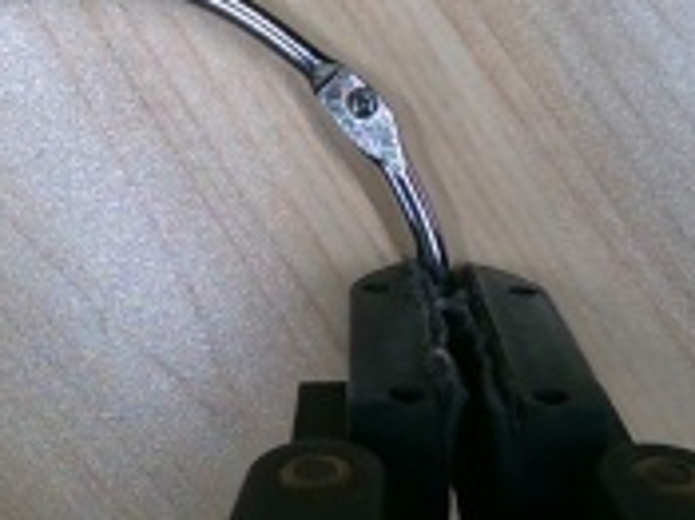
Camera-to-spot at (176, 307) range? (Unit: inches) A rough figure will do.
5 in

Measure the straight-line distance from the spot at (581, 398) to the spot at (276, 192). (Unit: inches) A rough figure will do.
2 in

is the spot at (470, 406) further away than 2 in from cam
Yes

